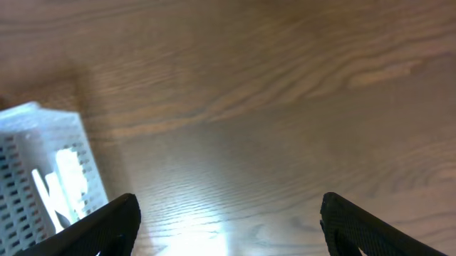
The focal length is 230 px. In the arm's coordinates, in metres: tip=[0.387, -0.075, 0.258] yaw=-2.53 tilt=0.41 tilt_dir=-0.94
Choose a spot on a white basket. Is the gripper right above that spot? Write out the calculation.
White basket: pixel (29, 206)
Going straight down, the gripper lands at: (227, 146)
Gap right in the picture ≈ -0.302 m
Gap up in the picture ≈ -0.094 m
Picture right, in the arm's axes = (cos(yaw), sin(yaw)) = (cos(-2.53), sin(-2.53)) = (-0.819, -0.574)
Picture up, in the arm's axes = (-sin(yaw), cos(yaw)) = (0.574, -0.819)
Move = gap right · picture right + gap up · picture up = -0.302 · (-0.819, -0.574) + (-0.094) · (0.574, -0.819) = (0.193, 0.250) m
Goal = tip + move = (0.387, -0.075) + (0.193, 0.250) = (0.580, 0.175) m
Distance to move = √(0.193² + 0.250²) = 0.316 m
Lined up (within 0.02 m)? 0.316 ≥ 0.02, so no
